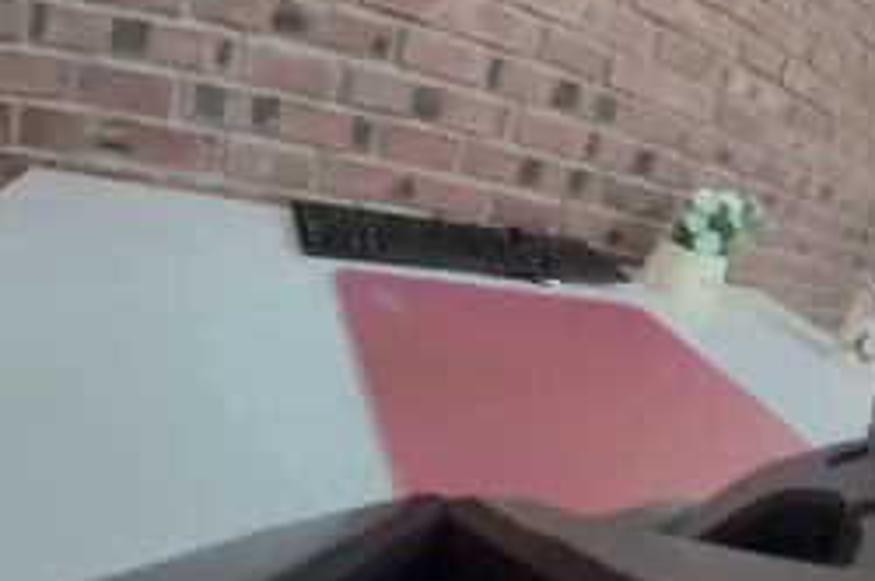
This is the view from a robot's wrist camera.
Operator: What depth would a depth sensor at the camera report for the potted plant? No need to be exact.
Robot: 72 centimetres
